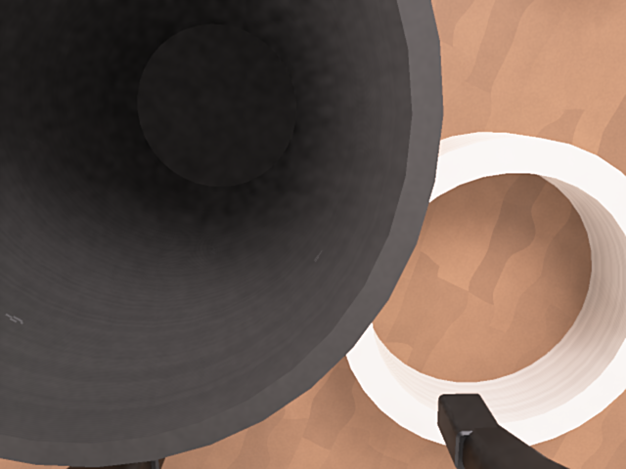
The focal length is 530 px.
Looking through the camera, pixel (430, 298) is about 17.5 cm away.
Looking through the camera, the cup @ (199, 209) is about 13.8 cm away.
Looking through the camera, pixel (319, 465) is about 19.0 cm away.
Looking through the camera, pixel (286, 159) is about 14.6 cm away.
